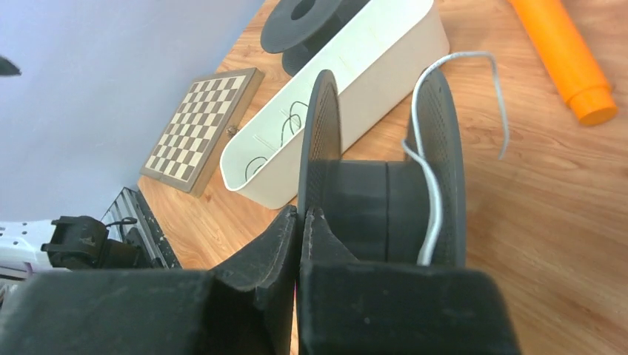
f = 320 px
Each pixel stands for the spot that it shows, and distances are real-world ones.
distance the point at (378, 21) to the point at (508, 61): 7 inches
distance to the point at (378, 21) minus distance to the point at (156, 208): -10 inches
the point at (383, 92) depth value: 15 inches
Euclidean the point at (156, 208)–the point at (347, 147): 19 inches
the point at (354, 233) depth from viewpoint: 7 inches
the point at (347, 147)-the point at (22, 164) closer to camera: the point at (347, 147)
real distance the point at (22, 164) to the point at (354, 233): 34 inches
